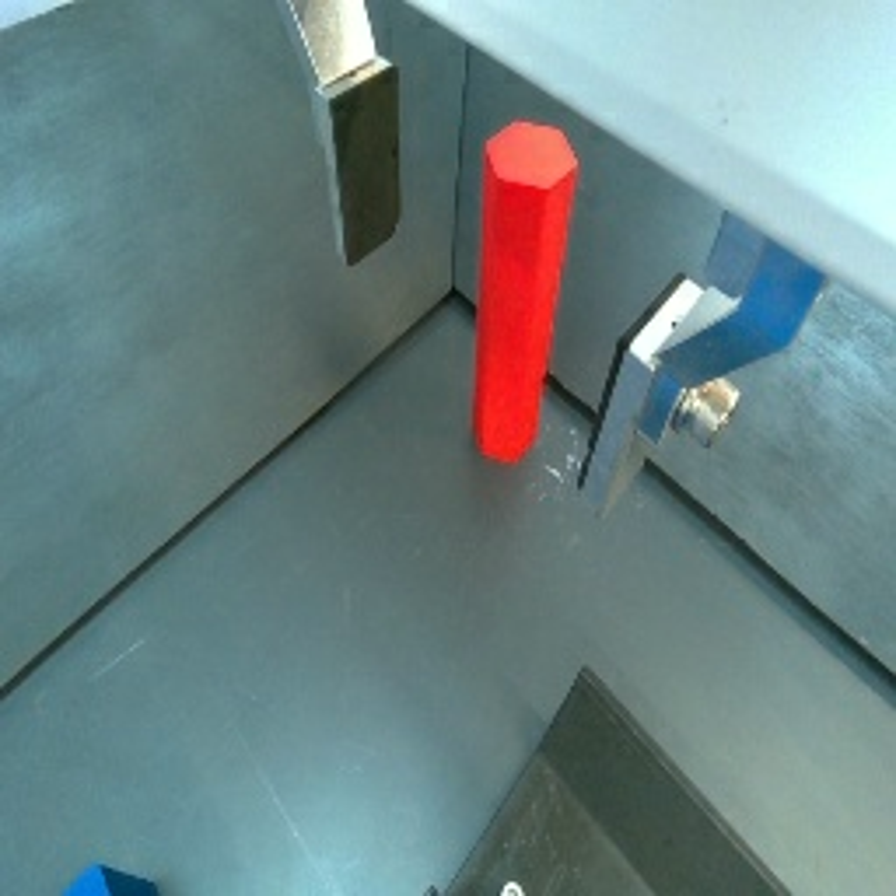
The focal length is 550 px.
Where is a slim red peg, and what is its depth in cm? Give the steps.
Location: (519, 299)
Endpoints: (479, 290), (556, 294)
Size in the image = √((556 - 479)² + (294 - 290)²) = 77 px
True size ≈ 3.9 cm
Depth = focal length · true size / size in the image = 550 · 3.9 / 77 = 27.9 cm
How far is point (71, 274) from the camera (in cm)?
28.9
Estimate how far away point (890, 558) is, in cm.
27.7
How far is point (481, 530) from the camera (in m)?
0.329
